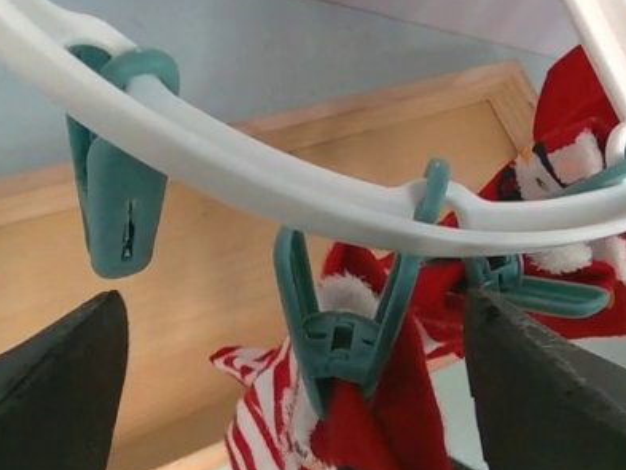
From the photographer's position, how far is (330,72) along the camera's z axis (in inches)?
26.05

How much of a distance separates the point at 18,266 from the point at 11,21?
0.432 m

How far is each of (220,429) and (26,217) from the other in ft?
0.697

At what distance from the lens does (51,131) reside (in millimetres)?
550

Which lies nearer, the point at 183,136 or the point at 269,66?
the point at 183,136

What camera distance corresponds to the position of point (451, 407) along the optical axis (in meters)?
0.561

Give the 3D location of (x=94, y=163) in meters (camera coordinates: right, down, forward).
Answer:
(-0.040, -0.013, 0.125)

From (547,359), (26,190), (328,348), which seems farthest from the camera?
(26,190)

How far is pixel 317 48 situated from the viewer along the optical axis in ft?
2.194

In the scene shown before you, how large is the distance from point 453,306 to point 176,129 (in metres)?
0.100

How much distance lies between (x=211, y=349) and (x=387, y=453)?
0.377m

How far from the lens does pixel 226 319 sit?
1.729ft

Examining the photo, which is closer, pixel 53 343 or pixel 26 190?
pixel 53 343

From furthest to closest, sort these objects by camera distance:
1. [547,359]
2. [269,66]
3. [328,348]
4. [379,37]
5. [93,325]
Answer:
[379,37] → [269,66] → [328,348] → [93,325] → [547,359]

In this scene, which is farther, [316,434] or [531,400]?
[316,434]

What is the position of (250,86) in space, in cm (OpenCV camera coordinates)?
(-5.8, -13.6, 62.7)

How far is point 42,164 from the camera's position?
1.762ft

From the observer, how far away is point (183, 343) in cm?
51.0

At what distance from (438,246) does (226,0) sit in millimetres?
585

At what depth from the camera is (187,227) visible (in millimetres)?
547

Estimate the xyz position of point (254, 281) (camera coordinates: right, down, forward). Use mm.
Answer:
(-47, 37, 546)

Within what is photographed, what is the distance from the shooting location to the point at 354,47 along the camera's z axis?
684 mm
